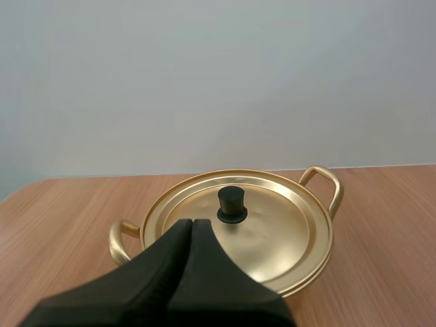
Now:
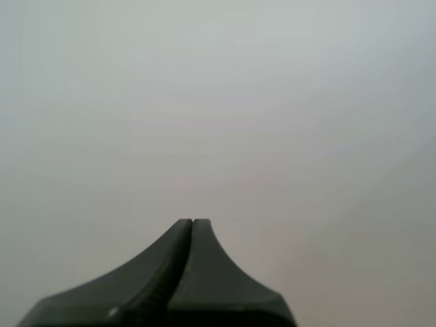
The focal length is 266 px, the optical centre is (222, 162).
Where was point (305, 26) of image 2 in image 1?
out of view
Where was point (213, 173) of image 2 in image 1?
out of view
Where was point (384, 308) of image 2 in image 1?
[413, 138]
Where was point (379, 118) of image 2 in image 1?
out of view
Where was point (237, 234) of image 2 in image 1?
[245, 17]
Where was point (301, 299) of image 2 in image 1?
[317, 119]
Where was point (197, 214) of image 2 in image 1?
out of view
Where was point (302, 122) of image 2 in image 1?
out of view
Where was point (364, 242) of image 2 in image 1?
[415, 44]
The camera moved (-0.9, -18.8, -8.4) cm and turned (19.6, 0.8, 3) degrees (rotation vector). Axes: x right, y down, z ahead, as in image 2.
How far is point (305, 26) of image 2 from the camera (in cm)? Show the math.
Same point in image 1: out of view, so can't triangulate
Depth by eye ≈ 40.8 cm
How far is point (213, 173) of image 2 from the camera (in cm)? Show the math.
Same point in image 1: out of view, so can't triangulate
Depth by eye ≈ 44.3 cm
